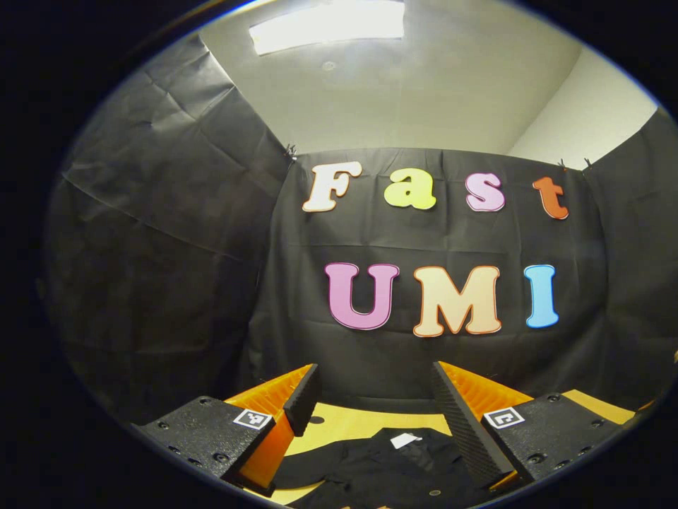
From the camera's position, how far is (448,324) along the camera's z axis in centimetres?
70.2

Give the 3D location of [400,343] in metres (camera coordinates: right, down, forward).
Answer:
(0.213, 0.375, 0.741)

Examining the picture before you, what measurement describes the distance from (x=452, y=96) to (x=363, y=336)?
212.5 cm

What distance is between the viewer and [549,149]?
103.8cm

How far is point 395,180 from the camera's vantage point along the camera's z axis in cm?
95.0

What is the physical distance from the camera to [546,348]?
0.482 m

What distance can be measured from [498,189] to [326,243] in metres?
0.829

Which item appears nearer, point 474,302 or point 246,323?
point 474,302

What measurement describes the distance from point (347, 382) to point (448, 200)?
3.126 feet

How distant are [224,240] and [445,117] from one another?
83.02 inches

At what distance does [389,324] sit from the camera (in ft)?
2.562

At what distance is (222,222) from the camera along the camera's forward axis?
74.7 centimetres

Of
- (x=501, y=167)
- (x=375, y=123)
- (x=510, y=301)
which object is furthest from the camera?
(x=375, y=123)

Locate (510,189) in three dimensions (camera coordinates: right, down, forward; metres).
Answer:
(0.761, -0.349, 0.753)

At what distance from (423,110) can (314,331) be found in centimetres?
213.9

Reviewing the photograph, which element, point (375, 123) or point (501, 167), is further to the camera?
point (375, 123)

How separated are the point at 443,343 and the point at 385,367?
23.8 centimetres

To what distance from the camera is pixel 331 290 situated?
35.86 inches

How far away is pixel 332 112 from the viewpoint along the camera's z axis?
1757 mm

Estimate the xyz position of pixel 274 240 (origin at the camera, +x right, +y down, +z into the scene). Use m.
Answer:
(-0.317, -0.079, 1.060)

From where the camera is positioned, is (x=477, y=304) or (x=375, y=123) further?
(x=375, y=123)

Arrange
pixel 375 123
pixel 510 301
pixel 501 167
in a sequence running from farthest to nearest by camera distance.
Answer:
pixel 375 123, pixel 501 167, pixel 510 301

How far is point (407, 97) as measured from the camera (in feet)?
4.693
